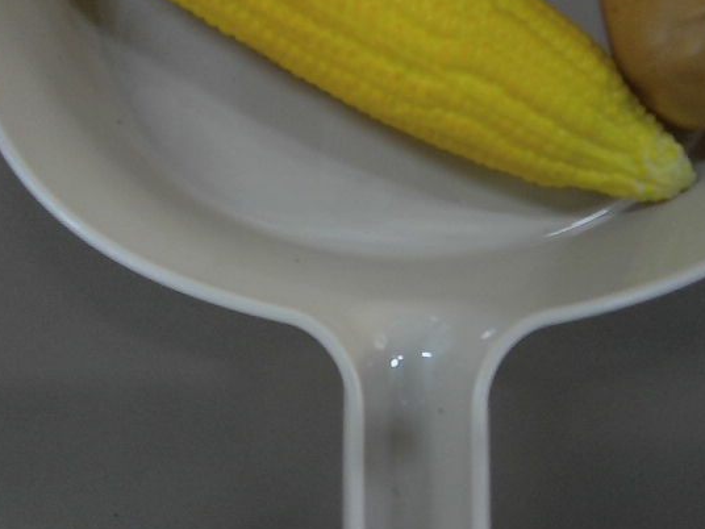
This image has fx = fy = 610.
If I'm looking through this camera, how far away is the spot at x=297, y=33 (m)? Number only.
0.156
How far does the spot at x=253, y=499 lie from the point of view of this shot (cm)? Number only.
21.2
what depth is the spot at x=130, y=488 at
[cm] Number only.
21.3
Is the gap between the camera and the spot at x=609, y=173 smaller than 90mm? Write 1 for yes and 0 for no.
0
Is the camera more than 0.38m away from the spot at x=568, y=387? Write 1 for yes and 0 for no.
0
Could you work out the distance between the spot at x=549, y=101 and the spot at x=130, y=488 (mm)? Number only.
183
